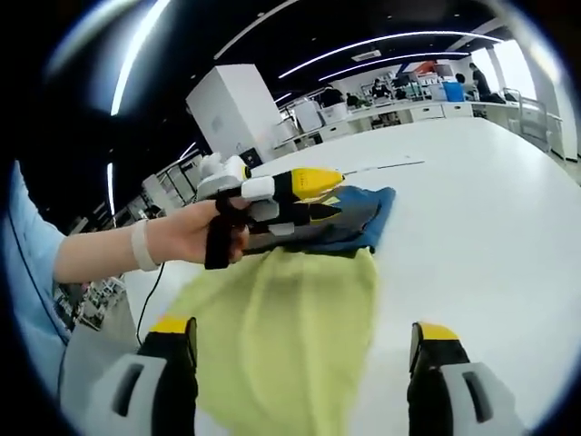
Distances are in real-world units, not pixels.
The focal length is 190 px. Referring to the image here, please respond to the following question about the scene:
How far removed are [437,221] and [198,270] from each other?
0.426m

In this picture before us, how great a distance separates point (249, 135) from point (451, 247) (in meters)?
2.854

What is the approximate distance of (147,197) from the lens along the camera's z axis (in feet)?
14.263

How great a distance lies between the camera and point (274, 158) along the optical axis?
2746 mm

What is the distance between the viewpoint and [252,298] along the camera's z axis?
0.718 feet

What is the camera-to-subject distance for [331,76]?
4.568m

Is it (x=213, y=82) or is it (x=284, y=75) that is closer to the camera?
(x=213, y=82)

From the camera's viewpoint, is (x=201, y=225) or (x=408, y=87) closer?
(x=201, y=225)

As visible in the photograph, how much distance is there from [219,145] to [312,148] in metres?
2.447

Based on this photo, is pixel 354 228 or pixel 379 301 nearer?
pixel 379 301

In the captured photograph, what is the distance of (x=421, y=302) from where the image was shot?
13.0 centimetres

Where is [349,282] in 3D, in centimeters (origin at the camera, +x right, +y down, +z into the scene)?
(4.8, 4.9, 18.0)

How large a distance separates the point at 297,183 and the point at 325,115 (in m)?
2.347

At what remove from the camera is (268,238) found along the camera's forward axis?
1.033 ft

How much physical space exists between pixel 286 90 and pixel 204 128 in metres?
3.234

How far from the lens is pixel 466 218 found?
0.552ft

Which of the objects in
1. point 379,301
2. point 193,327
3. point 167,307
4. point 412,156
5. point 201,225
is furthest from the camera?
point 412,156

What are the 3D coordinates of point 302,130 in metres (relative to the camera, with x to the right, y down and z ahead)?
(0.025, -1.375, 2.310)

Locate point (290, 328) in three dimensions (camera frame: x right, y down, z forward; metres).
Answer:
(-0.009, 0.090, 0.165)

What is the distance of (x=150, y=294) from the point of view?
367 millimetres

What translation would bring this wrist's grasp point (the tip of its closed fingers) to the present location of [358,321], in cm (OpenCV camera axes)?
(3.6, 1.7, 1.4)

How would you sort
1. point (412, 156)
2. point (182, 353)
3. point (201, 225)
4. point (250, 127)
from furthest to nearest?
1. point (250, 127)
2. point (412, 156)
3. point (201, 225)
4. point (182, 353)

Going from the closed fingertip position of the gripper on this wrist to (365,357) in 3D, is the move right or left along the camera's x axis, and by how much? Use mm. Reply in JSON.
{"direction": "right", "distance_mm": 37}

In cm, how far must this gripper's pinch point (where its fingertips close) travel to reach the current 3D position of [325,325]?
3.6

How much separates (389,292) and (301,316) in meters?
0.085

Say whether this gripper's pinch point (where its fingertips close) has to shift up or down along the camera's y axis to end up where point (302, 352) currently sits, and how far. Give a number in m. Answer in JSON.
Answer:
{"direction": "down", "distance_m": 0.046}

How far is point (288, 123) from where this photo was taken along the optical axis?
2321 millimetres
